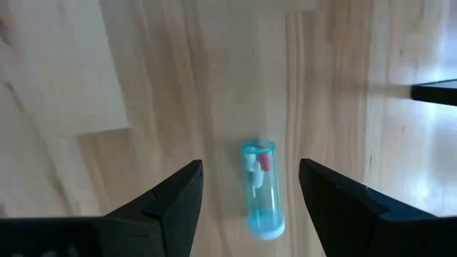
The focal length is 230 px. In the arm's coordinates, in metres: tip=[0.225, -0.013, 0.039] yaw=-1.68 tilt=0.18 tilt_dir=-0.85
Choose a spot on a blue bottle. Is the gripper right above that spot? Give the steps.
Blue bottle: pixel (265, 218)
Spot straight below the gripper: (239, 138)
Offset right in the picture ≈ 0.020 m
Offset up in the picture ≈ -0.061 m
Picture right, in the arm's axes = (cos(yaw), sin(yaw)) = (cos(-1.68), sin(-1.68)) = (-0.109, -0.994)
Picture up, in the arm's axes = (-sin(yaw), cos(yaw)) = (0.994, -0.109)
Move = offset right × picture right + offset up × picture up = 0.020 × (-0.109, -0.994) + (-0.061) × (0.994, -0.109) = (-0.063, -0.013) m
Target = tip + move = (0.225, -0.013) + (-0.063, -0.013) = (0.162, -0.026) m
Distance to move = √((-0.063)² + (-0.013)²) = 0.064 m
Lined up (within 0.02 m)? 0.064 ≥ 0.02, so no
